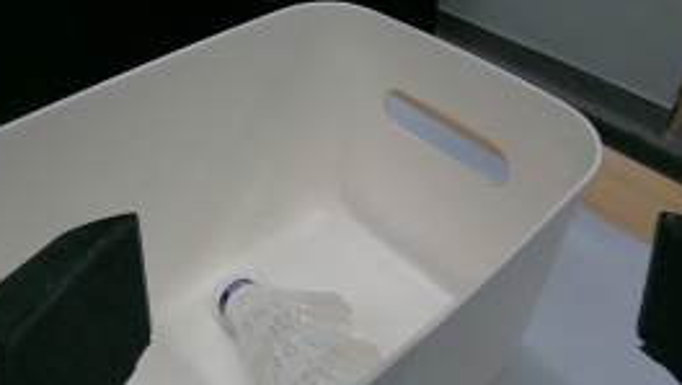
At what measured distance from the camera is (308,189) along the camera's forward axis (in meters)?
0.371

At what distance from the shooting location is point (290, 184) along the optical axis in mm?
360

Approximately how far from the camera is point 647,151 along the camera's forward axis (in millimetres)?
1349

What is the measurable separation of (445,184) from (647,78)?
4.153 feet

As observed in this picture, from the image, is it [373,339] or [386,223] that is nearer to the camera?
[373,339]

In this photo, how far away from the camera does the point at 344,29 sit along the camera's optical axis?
301 millimetres

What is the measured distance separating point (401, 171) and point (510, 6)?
1.329 meters

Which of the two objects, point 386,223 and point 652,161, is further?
point 652,161

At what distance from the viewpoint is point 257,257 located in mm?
357

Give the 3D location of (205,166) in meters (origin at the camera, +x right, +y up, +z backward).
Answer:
(-0.074, 0.014, -0.310)

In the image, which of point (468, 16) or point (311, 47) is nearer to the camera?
point (311, 47)

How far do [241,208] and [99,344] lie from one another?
268 mm

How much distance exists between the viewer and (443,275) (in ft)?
1.103

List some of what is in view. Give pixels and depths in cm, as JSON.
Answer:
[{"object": "shuttlecock", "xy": [293, 339], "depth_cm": 27.2}]

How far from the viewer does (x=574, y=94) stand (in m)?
1.482

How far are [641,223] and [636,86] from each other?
113.6cm

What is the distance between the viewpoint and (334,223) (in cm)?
37.8

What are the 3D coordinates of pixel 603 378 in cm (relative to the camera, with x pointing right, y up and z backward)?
(14.1, -10.0, -29.7)
